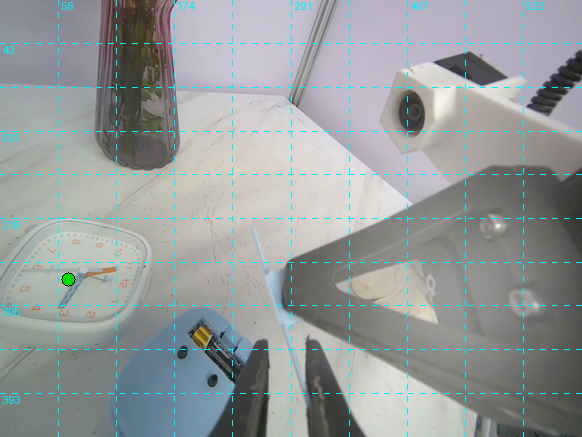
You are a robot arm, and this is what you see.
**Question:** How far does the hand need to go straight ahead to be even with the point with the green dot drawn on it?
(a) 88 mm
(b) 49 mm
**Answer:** a

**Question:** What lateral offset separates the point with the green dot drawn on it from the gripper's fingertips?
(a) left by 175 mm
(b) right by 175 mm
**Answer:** a

